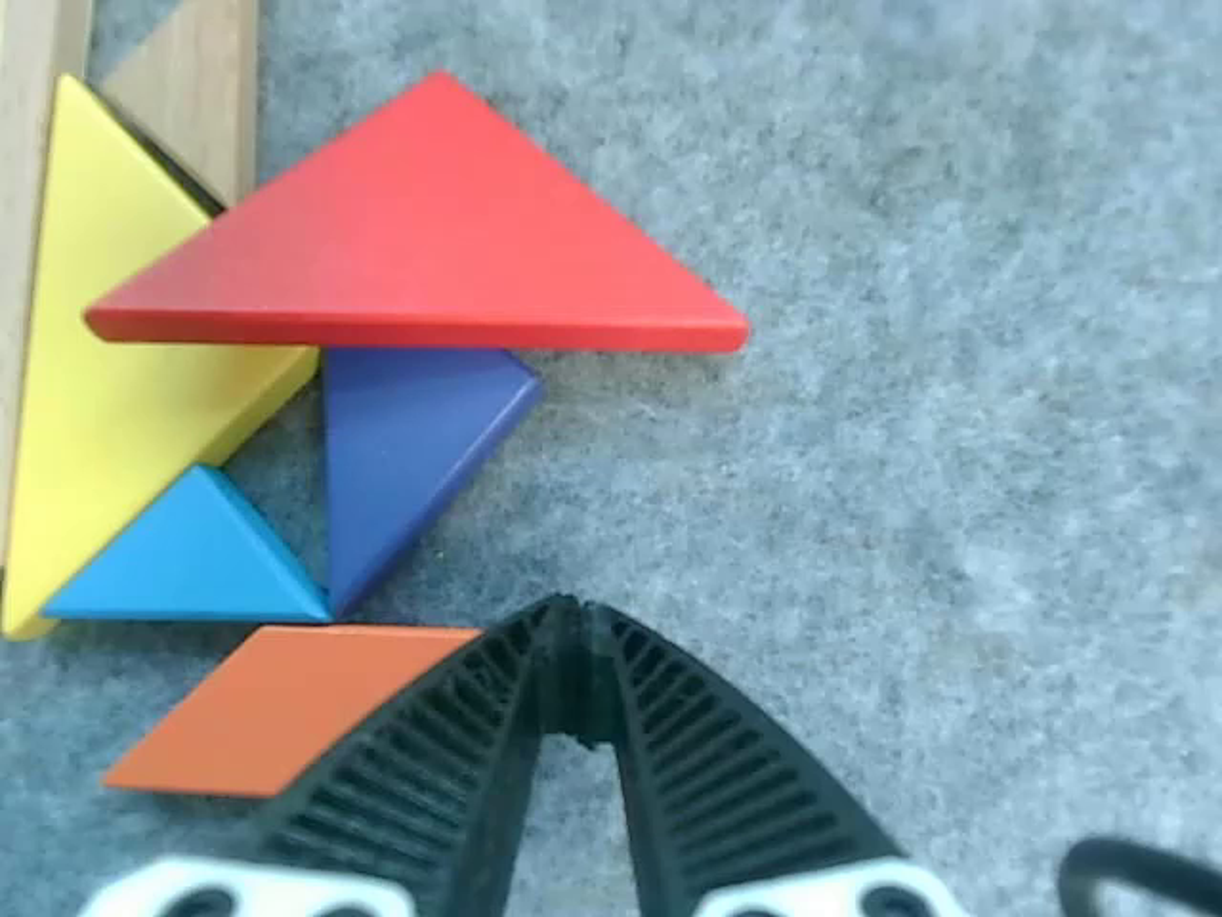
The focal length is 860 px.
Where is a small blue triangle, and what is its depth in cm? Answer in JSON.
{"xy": [184, 556], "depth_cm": 13.3}
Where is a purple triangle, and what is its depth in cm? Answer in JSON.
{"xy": [405, 444], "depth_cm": 13.2}
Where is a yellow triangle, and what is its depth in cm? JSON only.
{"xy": [94, 402], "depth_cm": 13.8}
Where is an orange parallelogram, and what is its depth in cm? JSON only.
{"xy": [277, 709], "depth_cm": 12.7}
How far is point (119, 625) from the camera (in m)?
0.141
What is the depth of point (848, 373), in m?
0.140
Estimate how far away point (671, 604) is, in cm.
13.6
